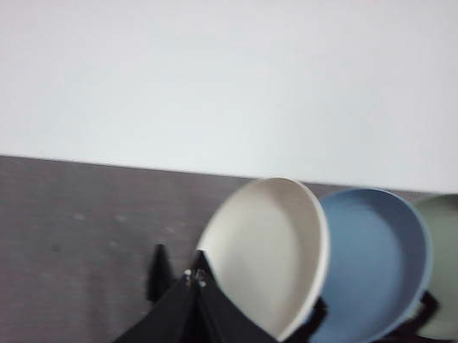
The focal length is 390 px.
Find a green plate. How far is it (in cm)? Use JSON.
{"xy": [440, 209], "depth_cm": 55.8}
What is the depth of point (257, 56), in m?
0.732
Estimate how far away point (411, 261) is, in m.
0.413
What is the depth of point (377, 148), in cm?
90.7
